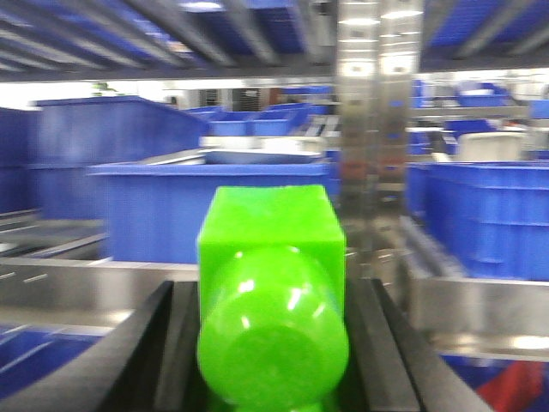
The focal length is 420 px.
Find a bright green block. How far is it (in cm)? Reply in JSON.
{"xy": [273, 347], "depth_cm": 7.9}
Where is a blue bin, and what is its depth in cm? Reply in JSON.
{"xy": [157, 203], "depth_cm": 68.3}
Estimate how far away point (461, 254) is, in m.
0.678
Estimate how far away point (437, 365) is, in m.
0.078
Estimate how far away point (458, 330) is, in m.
0.553
